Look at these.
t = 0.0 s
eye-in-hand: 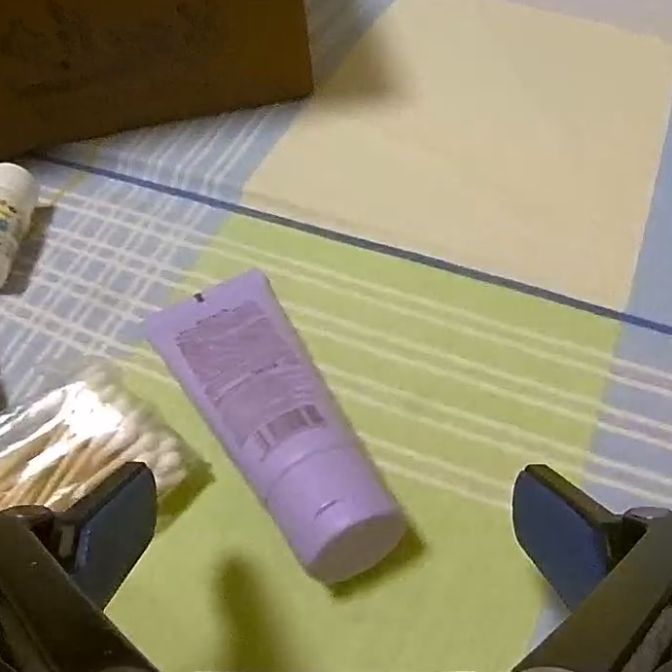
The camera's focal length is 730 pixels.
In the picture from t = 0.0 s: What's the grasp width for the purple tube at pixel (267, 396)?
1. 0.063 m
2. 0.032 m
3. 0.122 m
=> 2.
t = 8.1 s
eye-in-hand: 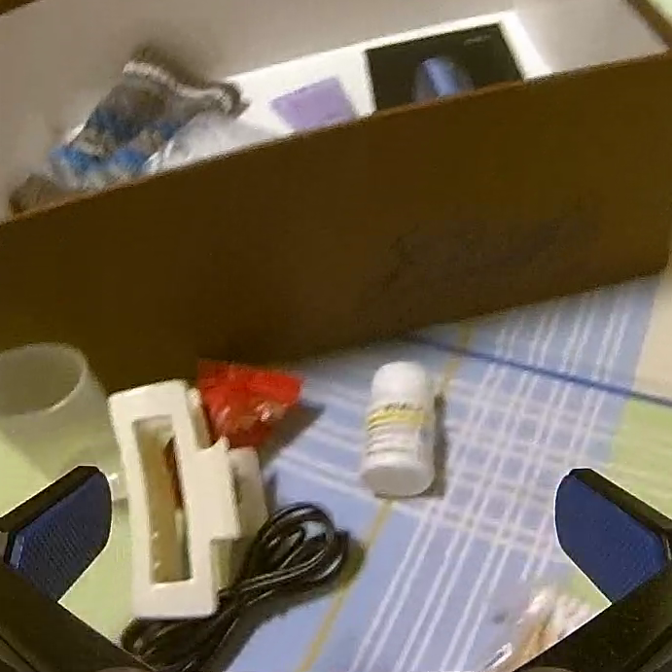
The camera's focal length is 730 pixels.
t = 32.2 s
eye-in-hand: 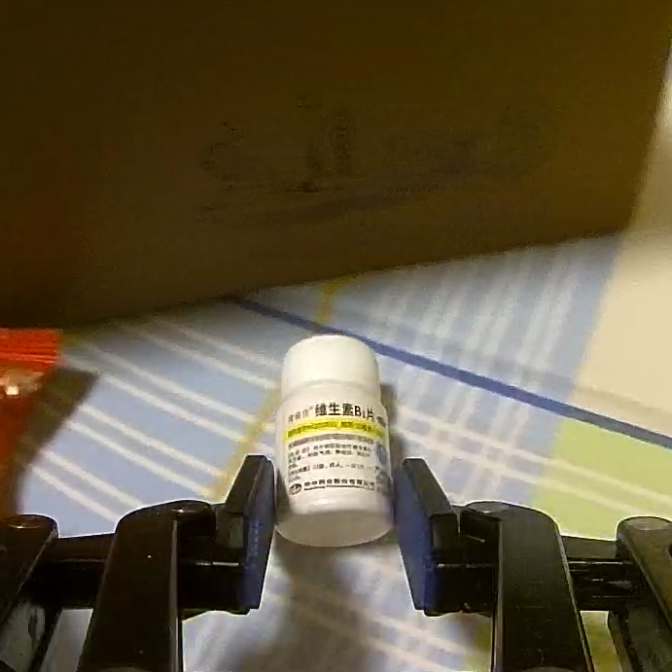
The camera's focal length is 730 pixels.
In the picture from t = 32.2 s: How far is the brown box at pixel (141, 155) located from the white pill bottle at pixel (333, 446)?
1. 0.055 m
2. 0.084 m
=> 2.
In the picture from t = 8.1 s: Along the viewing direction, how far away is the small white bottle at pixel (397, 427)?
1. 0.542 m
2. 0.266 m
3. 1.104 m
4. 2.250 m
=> 2.
